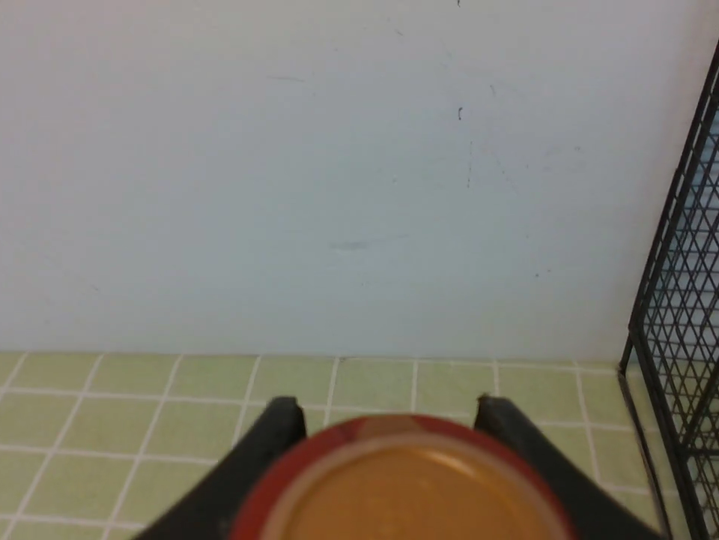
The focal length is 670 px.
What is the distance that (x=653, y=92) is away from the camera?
0.30m

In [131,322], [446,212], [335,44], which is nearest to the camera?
[335,44]

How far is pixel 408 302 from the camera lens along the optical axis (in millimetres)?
391

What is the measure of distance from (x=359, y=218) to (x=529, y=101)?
103 mm

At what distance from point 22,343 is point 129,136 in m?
0.18

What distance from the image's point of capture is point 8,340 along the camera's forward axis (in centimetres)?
42.9

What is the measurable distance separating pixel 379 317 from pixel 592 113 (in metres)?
0.17

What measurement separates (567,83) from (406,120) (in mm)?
73

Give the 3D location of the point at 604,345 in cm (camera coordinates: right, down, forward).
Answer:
(14.7, 4.5, 40.4)

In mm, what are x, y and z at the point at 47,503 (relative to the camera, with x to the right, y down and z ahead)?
(-157, 118, 346)

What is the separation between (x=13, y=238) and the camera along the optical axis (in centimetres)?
37.6

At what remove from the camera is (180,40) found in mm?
298

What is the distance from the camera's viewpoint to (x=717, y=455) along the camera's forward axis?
1.135 feet

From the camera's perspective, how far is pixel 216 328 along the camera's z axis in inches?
16.28

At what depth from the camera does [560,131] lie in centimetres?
31.5

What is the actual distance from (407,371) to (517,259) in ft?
0.33

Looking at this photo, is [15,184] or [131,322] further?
[131,322]

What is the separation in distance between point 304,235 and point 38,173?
0.14 meters

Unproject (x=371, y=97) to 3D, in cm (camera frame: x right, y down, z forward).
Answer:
(0.5, -7.8, 30.9)

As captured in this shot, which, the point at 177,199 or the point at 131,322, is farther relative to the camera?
the point at 131,322

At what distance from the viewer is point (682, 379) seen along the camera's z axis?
0.38 meters

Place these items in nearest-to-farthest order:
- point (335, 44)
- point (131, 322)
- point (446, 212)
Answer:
point (335, 44) → point (446, 212) → point (131, 322)

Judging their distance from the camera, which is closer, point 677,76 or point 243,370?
point 677,76
